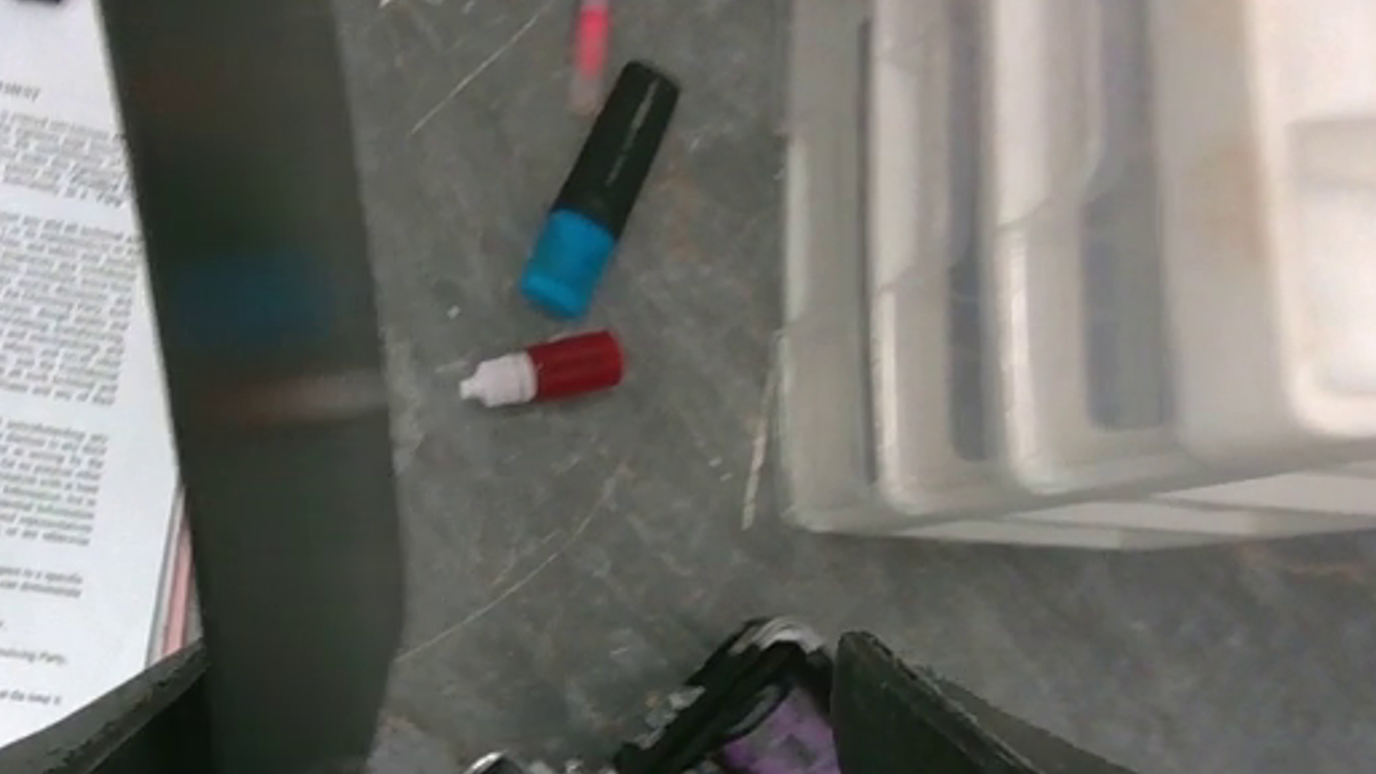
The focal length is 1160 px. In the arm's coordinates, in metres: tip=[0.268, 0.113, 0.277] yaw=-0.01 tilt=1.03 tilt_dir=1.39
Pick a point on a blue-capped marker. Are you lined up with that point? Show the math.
Blue-capped marker: at (603, 186)
Going straight down, the gripper lands at: (335, 660)
Gap right in the picture ≈ 0.092 m
Gap up in the picture ≈ 0.174 m
Picture right, in the arm's axes = (cos(yaw), sin(yaw)) = (cos(-0.01), sin(-0.01)) = (1.000, -0.010)
Picture up, in the arm's axes = (-sin(yaw), cos(yaw)) = (0.010, 1.000)
Move = gap right × picture right + gap up × picture up = 0.092 × (1.000, -0.010) + 0.174 × (0.010, 1.000) = (0.094, 0.173) m
Goal = tip + move = (0.268, 0.113) + (0.094, 0.173) = (0.362, 0.286) m
Length of the move = √(0.094² + 0.173²) = 0.197 m
Lined up (within 0.02 m)? 0.197 ≥ 0.02, so no
